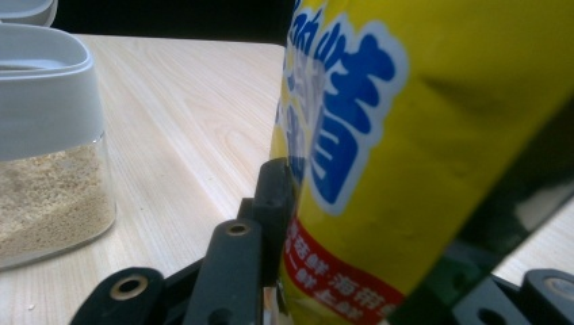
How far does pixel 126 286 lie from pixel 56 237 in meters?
0.130

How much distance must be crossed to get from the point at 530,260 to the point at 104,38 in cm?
64.0

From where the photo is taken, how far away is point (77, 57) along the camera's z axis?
14.8cm

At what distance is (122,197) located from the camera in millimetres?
212

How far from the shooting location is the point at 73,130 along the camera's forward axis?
0.132m

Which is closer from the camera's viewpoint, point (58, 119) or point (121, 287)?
point (121, 287)

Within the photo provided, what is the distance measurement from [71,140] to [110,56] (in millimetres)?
368

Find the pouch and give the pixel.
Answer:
[433, 136]

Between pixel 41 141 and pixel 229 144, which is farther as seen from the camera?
pixel 229 144

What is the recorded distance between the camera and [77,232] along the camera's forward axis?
0.538 ft

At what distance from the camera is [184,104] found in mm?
354

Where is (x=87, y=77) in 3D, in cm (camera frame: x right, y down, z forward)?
(-8.8, -3.7, 12.9)

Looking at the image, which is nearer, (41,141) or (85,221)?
(41,141)

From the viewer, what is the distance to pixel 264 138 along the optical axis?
32.5 centimetres

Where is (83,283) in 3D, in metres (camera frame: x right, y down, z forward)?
(-0.108, 0.065, 0.155)

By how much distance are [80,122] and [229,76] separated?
0.352m

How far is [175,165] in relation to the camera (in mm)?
254

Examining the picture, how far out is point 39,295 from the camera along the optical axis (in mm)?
146
